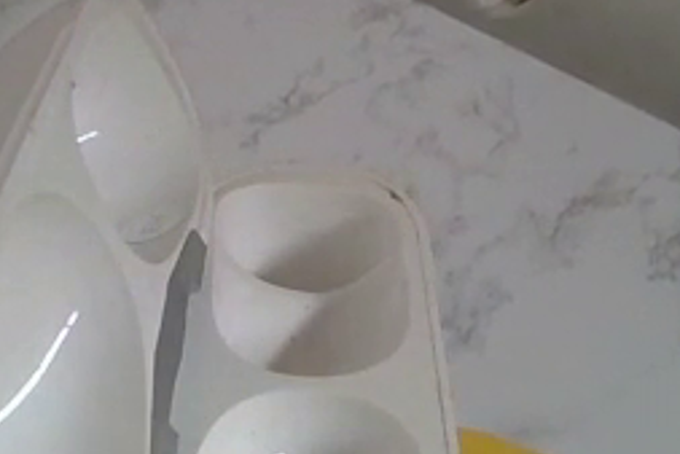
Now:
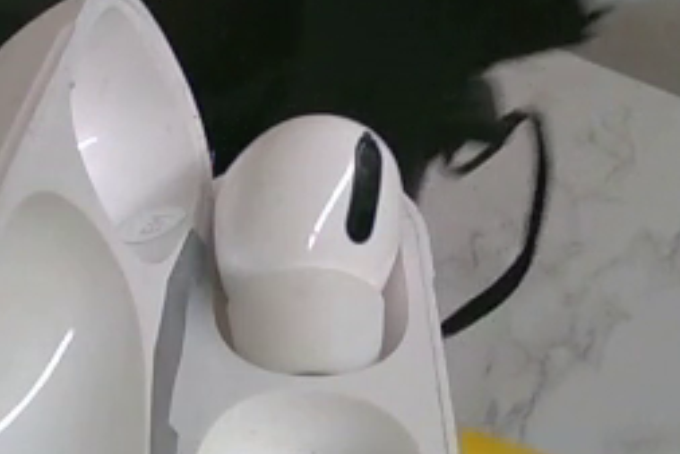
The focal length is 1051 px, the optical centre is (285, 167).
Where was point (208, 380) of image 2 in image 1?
moved
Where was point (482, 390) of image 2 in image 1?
hidden
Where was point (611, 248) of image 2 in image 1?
[494, 226]
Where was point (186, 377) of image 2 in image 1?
moved
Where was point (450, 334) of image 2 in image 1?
hidden
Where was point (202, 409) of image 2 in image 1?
moved
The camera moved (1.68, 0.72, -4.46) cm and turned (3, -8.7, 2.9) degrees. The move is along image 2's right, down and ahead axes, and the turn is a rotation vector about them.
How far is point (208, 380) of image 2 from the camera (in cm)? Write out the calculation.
Same point in image 1: it moved, so can't triangulate
Depth by eye ≈ 7.4 cm
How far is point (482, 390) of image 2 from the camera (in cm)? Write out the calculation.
Same point in image 1: hidden, so can't triangulate
Depth by eye ≈ 50.2 cm
